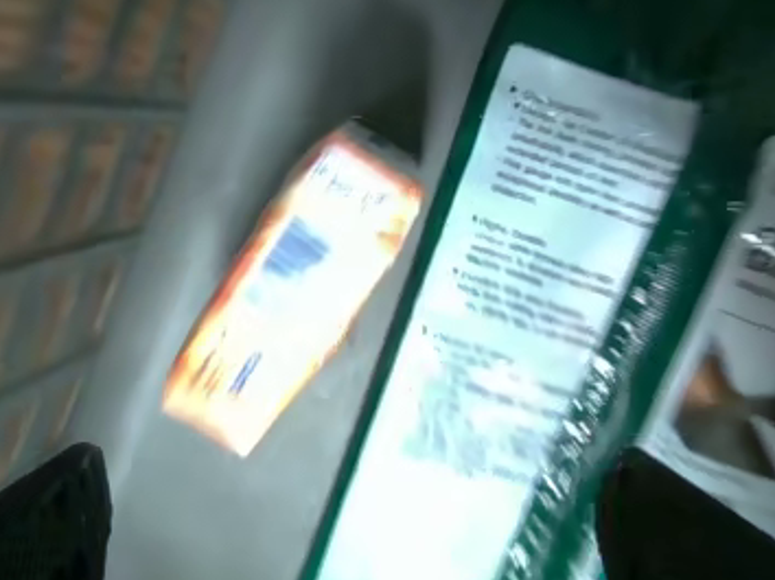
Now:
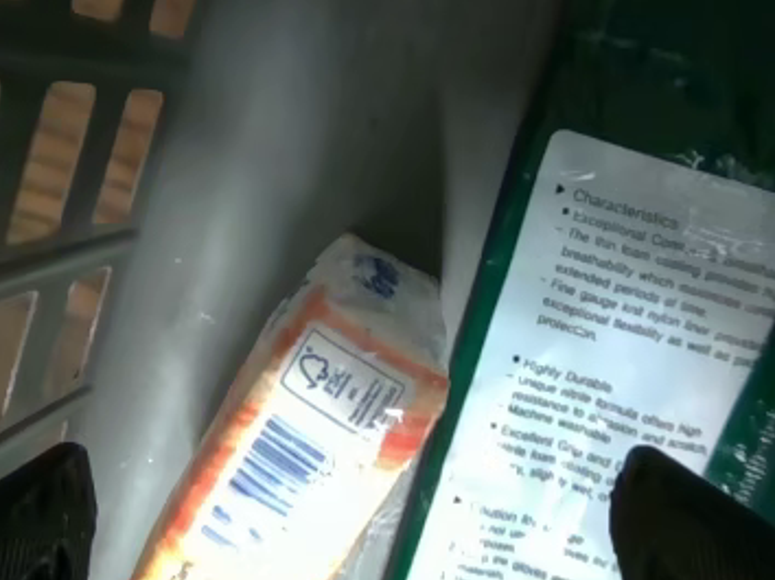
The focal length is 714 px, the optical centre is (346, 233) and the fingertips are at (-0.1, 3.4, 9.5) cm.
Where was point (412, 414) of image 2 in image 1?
[397, 215]
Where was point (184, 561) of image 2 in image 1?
[225, 327]
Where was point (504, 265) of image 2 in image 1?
[470, 143]
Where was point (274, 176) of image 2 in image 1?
[297, 70]
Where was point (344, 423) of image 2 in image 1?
[349, 215]
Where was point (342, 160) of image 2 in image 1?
[350, 60]
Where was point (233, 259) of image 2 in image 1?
[260, 136]
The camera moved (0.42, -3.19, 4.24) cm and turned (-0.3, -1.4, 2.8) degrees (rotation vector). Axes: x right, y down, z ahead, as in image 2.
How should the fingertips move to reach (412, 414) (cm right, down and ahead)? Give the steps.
Same point in image 1: (397, 215)
Lens distortion: small
Without the rotation = (397, 215) rotated by (0.3, 1.4, -2.8) degrees = (414, 208)
Shift in y = 208 - 414 = -206 px
Pixels from centre = 208 - 233 = -25 px
Depth = (focal length * move down - pixels from centre * move ahead) / shift = (714 * (-3.19) - (-25) * 4.24) / (-206) = (-2277.66 - (-106)) / (-206) = -2171.66 / (-206) = 10.5 cm
Right of the camera = (x - centre x) * depth / focal length = (412 - 346) * 10.5 / 714 = 1.0 cm
Down from the camera = (y - centre y) * depth / focal length = (414 - 233) * 10.5 / 714 = 2.7 cm
From the fingertips = (right, down, depth) - fingertips = (1.0, 2.7, 10.5) - (-0.1, 3.4, 9.5) = (1.1, -0.7, 1.0) cm
Would the fingertips close on that exact spot? maybe
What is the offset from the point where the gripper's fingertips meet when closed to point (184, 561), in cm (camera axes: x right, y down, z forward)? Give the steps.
Same point in image 1: (225, 327)
Lens distortion: small
Without the rotation = (225, 327) rotated by (0.3, 1.4, -2.8) degrees = (248, 328)
Shift in y = 328 - 561 = -233 px
Pixels from centre = 328 - 233 = 95 px
Depth = (focal length * move down - pixels from centre * move ahead) / shift = (714 * (-3.19) - 95 * 4.24) / (-233) = (-2277.66 - 402.8) / (-233) = -2680.46 / (-233) = 11.5 cm
Right of the camera = (x - centre x) * depth / focal length = (184 - 346) * 11.5 / 714 = -2.6 cm
Down from the camera = (y - centre y) * depth / focal length = (561 - 233) * 11.5 / 714 = 5.3 cm
From the fingertips = (right, down, depth) - fingertips = (-2.6, 5.3, 11.5) - (-0.1, 3.4, 9.5) = (-2.5, 1.9, 2.0) cm
Would the fingertips close on that exact spot? no
